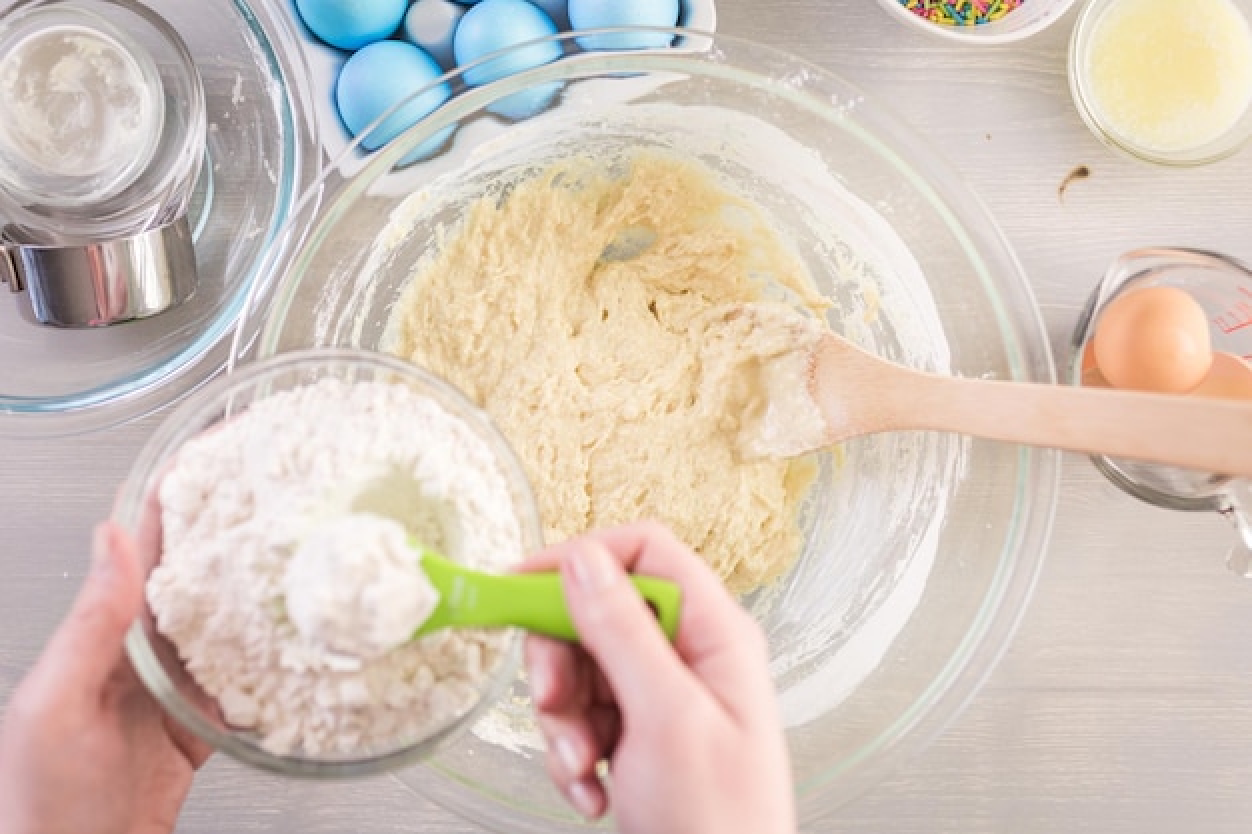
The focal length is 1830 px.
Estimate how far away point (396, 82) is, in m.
0.762
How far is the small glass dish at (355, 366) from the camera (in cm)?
64.6
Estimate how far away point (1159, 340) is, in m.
0.758
